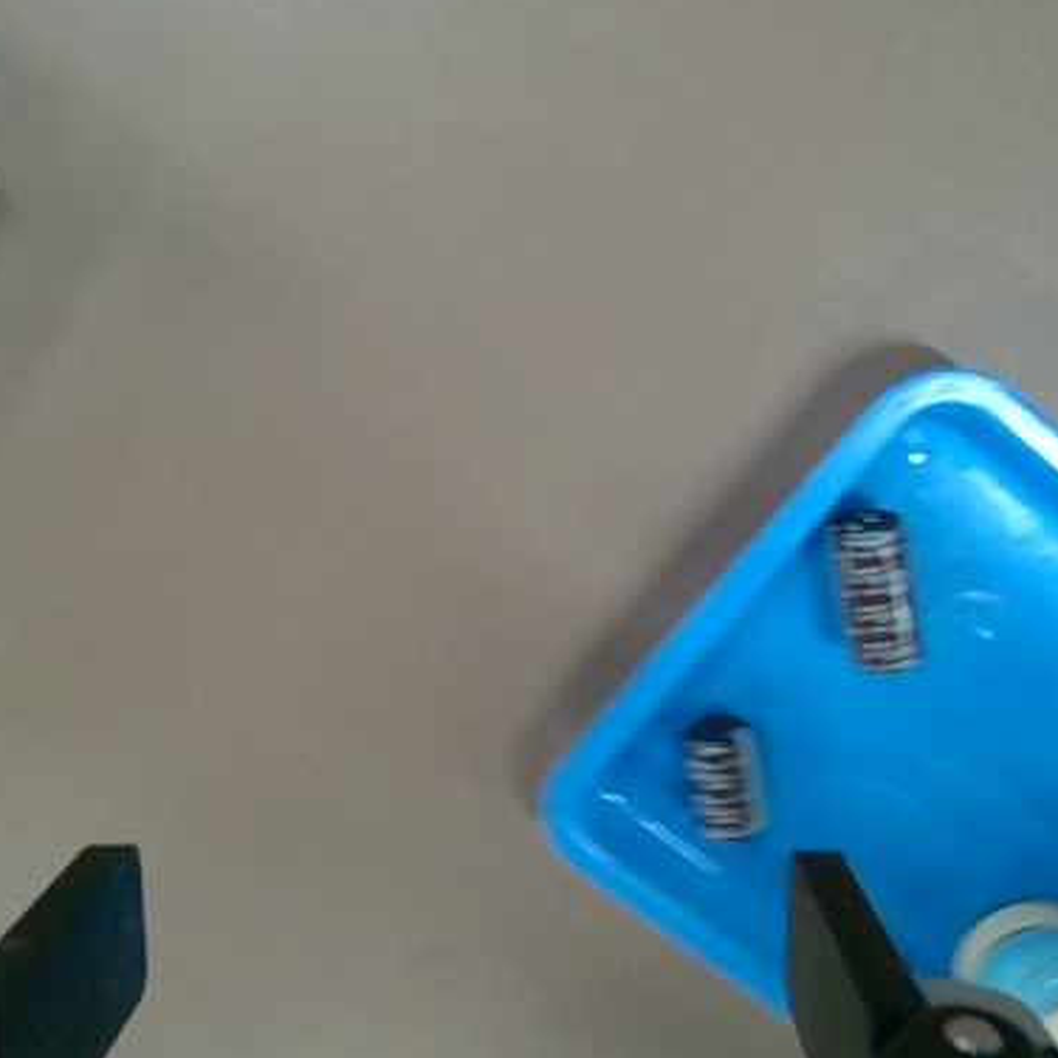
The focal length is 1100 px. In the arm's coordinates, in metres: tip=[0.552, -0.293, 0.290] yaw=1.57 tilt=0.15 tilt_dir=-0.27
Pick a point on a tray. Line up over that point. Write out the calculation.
Tray: pixel (751, 582)
Spot straight below the gripper: (536, 480)
Gap right in the picture ≈ 0.085 m
Gap up in the picture ≈ -0.035 m
Picture right, in the arm's axes = (cos(yaw), sin(yaw)) = (cos(1.57), sin(1.57)) = (0.001, 1.000)
Picture up, in the arm's axes = (-sin(yaw), cos(yaw)) = (-1.000, 0.001)
Move = gap right × picture right + gap up × picture up = 0.085 × (0.001, 1.000) + (-0.035) × (-1.000, 0.001) = (0.035, 0.085) m
Target = tip + move = (0.552, -0.293) + (0.035, 0.085) = (0.587, -0.208) m
Distance to move = √(0.035² + 0.085²) = 0.092 m
Lined up before moving (within 0.02 m)? 0.092 ≥ 0.02, so no
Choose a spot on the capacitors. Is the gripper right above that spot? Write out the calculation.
Capacitors: pixel (720, 774)
Spot straight below the gripper: (536, 480)
Gap right in the picture ≈ 0.075 m
Gap up in the picture ≈ -0.120 m
Picture right, in the arm's axes = (cos(yaw), sin(yaw)) = (cos(1.57), sin(1.57)) = (0.001, 1.000)
Picture up, in the arm's axes = (-sin(yaw), cos(yaw)) = (-1.000, 0.001)
Move = gap right × picture right + gap up × picture up = 0.075 × (0.001, 1.000) + (-0.120) × (-1.000, 0.001) = (0.120, 0.075) m
Target = tip + move = (0.552, -0.293) + (0.120, 0.075) = (0.672, -0.218) m
Distance to move = √(0.120² + 0.075²) = 0.142 m
Lined up (within 0.02 m)? 0.142 ≥ 0.02, so no
